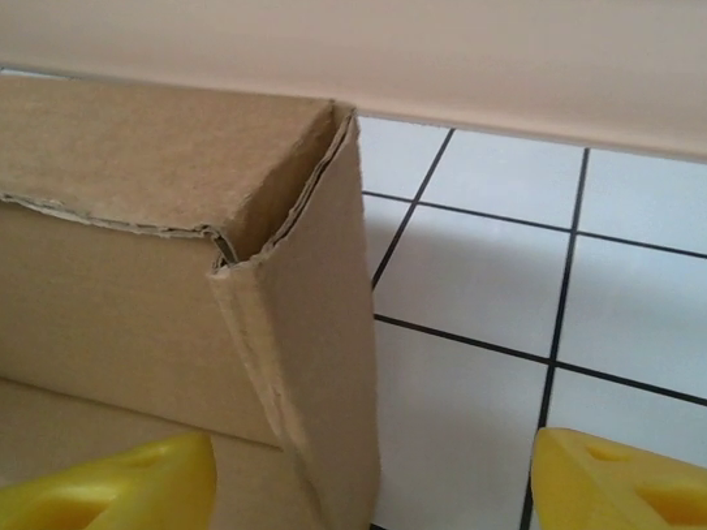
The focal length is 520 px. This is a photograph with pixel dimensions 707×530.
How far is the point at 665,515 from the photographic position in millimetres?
69

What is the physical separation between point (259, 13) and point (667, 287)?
1.246 feet

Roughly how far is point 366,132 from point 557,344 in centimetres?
23.1

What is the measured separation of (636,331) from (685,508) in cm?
20.5

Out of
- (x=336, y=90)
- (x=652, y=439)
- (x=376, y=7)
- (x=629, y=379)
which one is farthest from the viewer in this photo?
(x=336, y=90)

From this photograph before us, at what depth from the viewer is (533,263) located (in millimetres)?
291

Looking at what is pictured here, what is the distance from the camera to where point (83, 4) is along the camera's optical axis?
0.51 m

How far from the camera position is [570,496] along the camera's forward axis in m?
0.08

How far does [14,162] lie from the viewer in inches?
3.76

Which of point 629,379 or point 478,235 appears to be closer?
point 629,379

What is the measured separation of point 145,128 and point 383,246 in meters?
0.22

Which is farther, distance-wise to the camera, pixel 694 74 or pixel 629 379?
pixel 694 74

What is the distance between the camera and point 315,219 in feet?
0.30

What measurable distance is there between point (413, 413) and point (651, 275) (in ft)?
0.51

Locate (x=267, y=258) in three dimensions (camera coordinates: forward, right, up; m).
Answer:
(0.076, -0.013, 0.001)

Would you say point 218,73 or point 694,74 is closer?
point 694,74

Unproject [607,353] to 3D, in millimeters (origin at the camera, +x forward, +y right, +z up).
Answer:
(244, 122, -43)

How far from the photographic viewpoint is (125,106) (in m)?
0.10

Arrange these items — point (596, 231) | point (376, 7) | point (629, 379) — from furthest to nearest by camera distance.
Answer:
1. point (376, 7)
2. point (596, 231)
3. point (629, 379)

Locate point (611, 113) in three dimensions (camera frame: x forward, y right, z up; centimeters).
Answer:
(38.3, 19.4, 11.4)

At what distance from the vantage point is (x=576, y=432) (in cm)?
8.5

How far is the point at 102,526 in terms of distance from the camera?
61 millimetres

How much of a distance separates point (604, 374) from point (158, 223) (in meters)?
0.22
